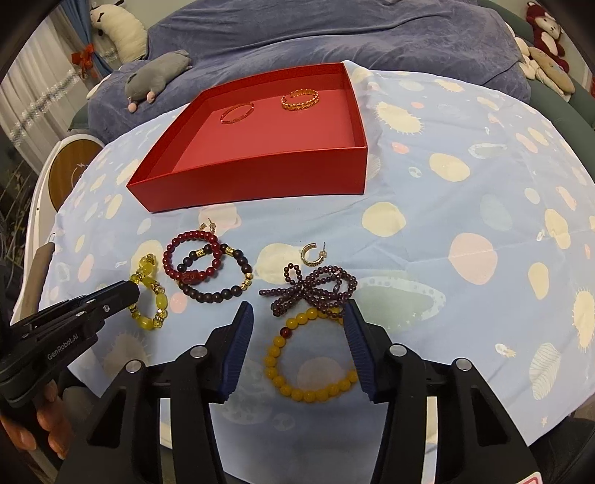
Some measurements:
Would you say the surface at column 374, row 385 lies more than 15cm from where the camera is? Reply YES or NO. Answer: NO
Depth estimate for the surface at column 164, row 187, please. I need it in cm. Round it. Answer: 19cm
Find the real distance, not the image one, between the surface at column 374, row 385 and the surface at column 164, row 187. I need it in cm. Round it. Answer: 23cm
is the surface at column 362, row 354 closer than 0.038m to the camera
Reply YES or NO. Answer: NO
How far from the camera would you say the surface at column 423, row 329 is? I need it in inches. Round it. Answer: 5in
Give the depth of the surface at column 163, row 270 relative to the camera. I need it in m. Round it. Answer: 0.19m
